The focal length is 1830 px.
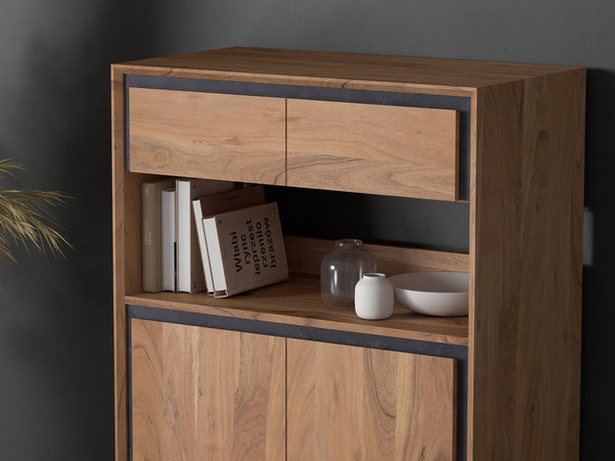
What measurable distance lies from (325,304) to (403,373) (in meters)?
0.43

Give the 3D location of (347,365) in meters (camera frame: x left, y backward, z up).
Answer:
(-0.09, -4.25, -0.31)

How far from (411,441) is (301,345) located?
14.3 inches

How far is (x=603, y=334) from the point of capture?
15.1 feet

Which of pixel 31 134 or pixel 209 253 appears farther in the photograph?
pixel 31 134

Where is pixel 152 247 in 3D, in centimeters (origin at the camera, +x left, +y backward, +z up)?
(40, -469, -4)

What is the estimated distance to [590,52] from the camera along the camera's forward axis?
4442 mm

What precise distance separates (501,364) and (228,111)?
0.87m

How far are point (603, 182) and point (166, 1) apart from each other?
1.51 m

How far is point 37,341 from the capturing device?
599 cm

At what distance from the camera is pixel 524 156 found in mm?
4104

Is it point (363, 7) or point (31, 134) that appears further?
point (31, 134)

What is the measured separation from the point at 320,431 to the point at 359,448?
4.8 inches

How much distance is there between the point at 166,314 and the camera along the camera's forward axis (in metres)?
4.60

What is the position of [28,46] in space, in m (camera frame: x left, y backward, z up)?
(0.87, -5.70, 0.57)

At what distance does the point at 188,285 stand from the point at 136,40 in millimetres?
1046

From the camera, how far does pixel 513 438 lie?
168 inches

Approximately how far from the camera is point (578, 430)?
15.3 feet

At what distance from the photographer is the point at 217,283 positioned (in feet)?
15.1

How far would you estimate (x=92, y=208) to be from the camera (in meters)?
5.70
